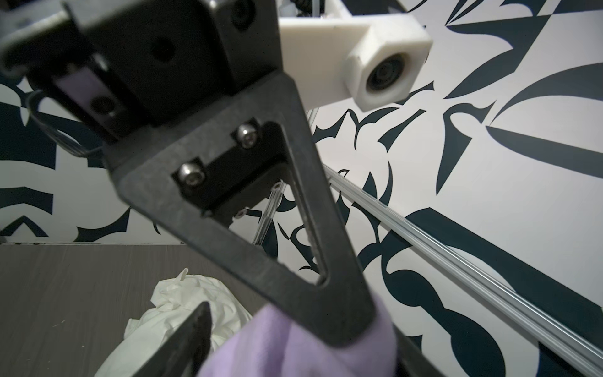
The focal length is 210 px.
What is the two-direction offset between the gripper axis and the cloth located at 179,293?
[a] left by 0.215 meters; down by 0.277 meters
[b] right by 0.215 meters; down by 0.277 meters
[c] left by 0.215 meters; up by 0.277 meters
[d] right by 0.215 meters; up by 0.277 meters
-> a
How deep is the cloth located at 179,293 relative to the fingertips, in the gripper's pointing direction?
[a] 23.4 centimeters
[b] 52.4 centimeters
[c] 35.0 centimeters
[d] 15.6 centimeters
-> a
